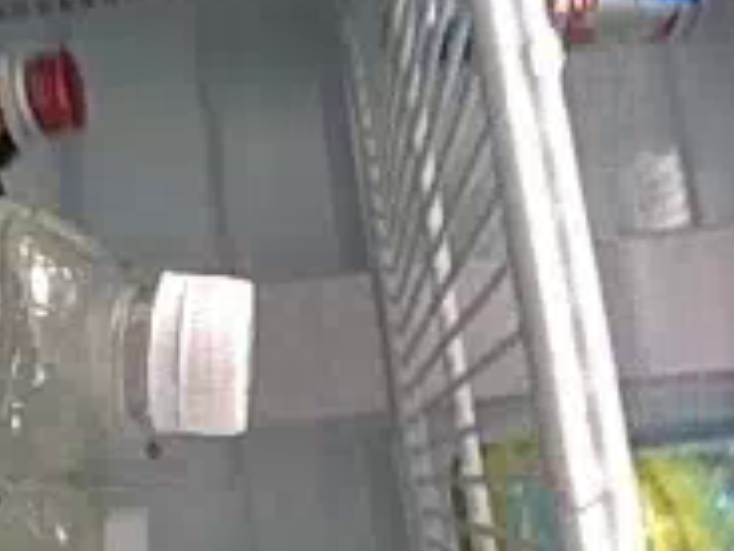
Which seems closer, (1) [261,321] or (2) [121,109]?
(1) [261,321]

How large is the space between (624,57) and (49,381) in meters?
0.525

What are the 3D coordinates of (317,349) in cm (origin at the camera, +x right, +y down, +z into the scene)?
(-3.0, 4.4, 50.7)

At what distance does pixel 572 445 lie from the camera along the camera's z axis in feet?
0.550

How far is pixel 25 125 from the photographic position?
39.4 centimetres

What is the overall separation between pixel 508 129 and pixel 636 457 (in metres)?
0.097

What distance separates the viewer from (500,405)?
0.491 m

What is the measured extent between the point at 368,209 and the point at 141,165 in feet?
0.491

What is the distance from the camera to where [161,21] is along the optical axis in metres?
0.565

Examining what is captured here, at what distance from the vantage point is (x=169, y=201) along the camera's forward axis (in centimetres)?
54.7

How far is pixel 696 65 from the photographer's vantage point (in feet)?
1.923

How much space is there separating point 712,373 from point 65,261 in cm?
45.2

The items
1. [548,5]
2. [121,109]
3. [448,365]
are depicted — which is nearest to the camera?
[448,365]

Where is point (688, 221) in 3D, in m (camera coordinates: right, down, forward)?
(0.195, -0.032, 0.557)

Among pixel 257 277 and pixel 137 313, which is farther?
pixel 257 277

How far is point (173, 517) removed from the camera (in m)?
0.503

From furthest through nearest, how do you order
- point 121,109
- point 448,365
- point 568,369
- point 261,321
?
1. point 121,109
2. point 261,321
3. point 448,365
4. point 568,369

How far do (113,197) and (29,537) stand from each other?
0.263 metres

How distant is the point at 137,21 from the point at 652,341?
0.378 m

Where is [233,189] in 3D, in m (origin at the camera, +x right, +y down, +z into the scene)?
(-0.086, -0.054, 0.549)

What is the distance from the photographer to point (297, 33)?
0.569 meters

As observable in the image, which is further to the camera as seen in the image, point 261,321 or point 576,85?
point 576,85

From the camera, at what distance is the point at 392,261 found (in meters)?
0.504
